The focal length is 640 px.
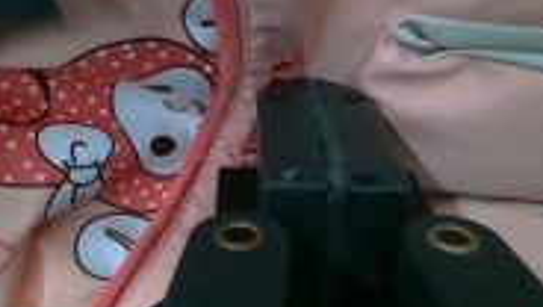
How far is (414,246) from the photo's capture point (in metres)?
0.066

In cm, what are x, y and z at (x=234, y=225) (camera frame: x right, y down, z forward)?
(-0.4, 0.7, 6.8)

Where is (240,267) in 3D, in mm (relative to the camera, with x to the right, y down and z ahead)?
(-3, 11, 62)

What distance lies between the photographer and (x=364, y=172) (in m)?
0.074

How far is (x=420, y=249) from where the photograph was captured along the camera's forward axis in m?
0.065

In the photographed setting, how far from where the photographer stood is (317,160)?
0.076 m

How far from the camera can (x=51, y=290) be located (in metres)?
0.108

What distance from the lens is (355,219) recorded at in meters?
0.072

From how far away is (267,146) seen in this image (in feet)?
0.257

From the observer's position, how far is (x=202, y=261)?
0.206 feet

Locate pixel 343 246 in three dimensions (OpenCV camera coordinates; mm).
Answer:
(8, 10, 73)

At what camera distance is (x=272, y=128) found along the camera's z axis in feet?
0.269
